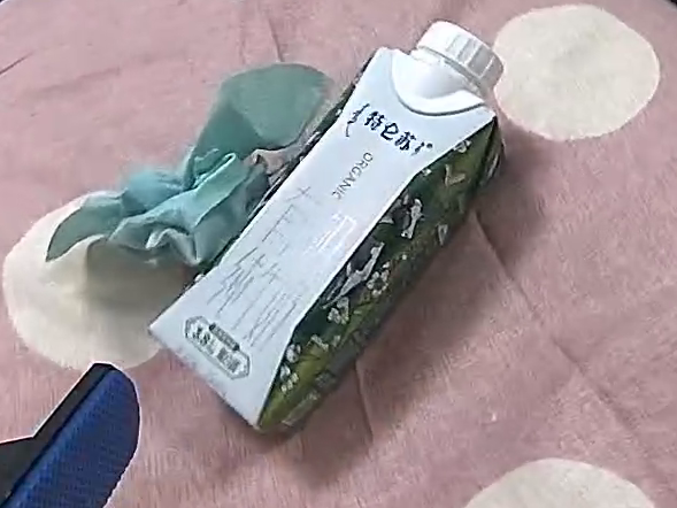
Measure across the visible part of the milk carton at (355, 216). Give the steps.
Real span ≈ 12.9 cm
Opposite edges: (213, 393), (492, 48)
Span in pixels = √((492 − 213)² + (393 − 48)²) = 444 px
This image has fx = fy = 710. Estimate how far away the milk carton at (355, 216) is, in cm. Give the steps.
Depth = focal length × real span / span in pixels = 710 × 12.9 / 444 = 20.6 cm
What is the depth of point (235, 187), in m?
0.197
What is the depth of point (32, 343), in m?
0.204
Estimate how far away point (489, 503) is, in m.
0.164
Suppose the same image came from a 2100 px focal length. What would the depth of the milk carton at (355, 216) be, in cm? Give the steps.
Depth = focal length × real span / span in pixels = 2100 × 12.9 / 444 = 61.0 cm
